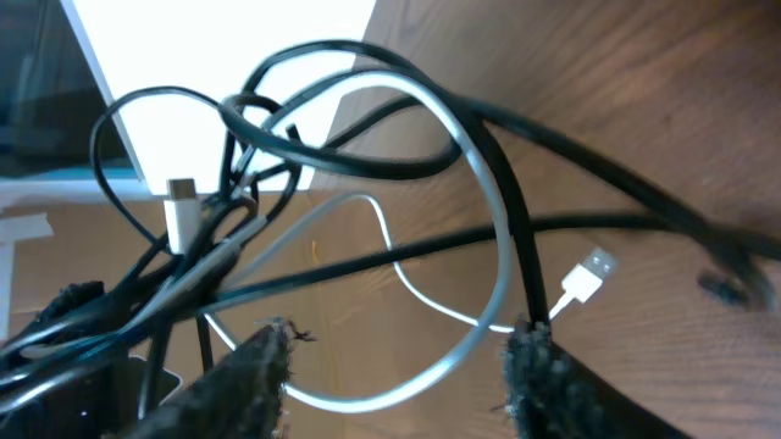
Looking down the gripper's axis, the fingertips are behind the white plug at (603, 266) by one hundred twenty-six millimetres.
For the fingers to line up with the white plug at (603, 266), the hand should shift one hundred twenty-five millimetres to the right.
